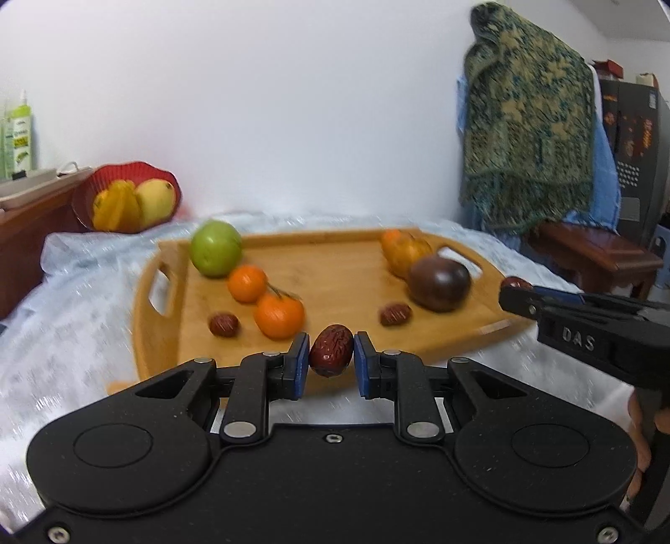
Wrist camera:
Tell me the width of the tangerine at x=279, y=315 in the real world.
4.0 cm

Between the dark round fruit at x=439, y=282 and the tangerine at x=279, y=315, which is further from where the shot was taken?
The dark round fruit

